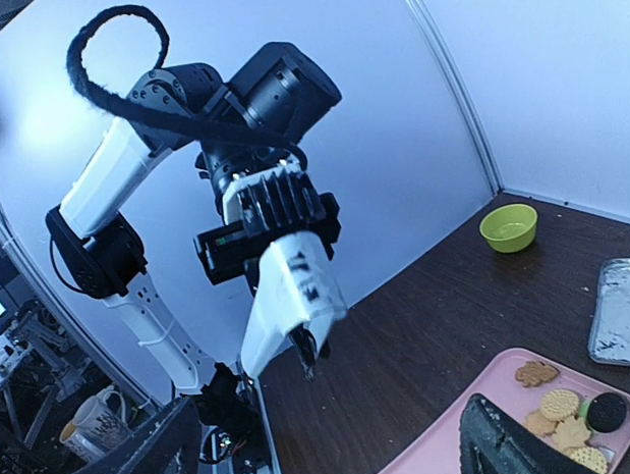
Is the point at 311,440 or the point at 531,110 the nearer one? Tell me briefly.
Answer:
The point at 311,440, I think.
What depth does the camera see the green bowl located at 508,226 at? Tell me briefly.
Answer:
Close to 60.6 cm.
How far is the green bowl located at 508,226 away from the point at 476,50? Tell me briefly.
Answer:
Roughly 36.9 cm.
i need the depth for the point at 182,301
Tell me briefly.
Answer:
68.5 cm from the camera.
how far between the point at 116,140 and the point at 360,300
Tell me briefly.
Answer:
About 56.9 cm, straight-line.
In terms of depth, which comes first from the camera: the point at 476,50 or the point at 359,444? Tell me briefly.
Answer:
the point at 359,444
